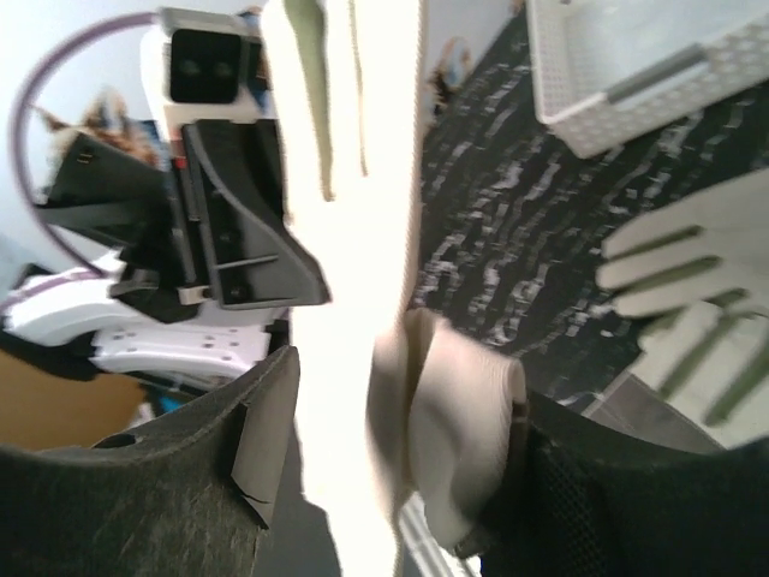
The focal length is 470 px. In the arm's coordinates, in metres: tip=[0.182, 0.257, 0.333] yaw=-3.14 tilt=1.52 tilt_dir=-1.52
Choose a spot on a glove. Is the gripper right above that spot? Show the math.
Glove: pixel (463, 421)
Going straight down, the gripper lands at: (681, 512)
Offset right in the image ≈ 0.038 m, ignoring height (the point only appears left of the landing spot because of the viewpoint)
Offset up in the image ≈ -0.035 m, ignoring height (the point only appears above the landing spot because of the viewpoint)
Image right, in the arm's axes = (cos(yaw), sin(yaw)) = (cos(-3.14), sin(-3.14)) = (-1.000, -0.002)
Image up, in the arm's axes = (-sin(yaw), cos(yaw)) = (0.002, -1.000)
Move = offset right · image right + offset up · image up = 0.038 · (-1.000, -0.002) + (-0.035) · (0.002, -1.000) = (-0.038, 0.035) m
Target = tip + move = (0.182, 0.257) + (-0.038, 0.035) = (0.144, 0.292) m
Distance to move = √((-0.038)² + 0.035²) = 0.052 m
Lined up (within 0.02 m)? 0.052 ≥ 0.02, so no
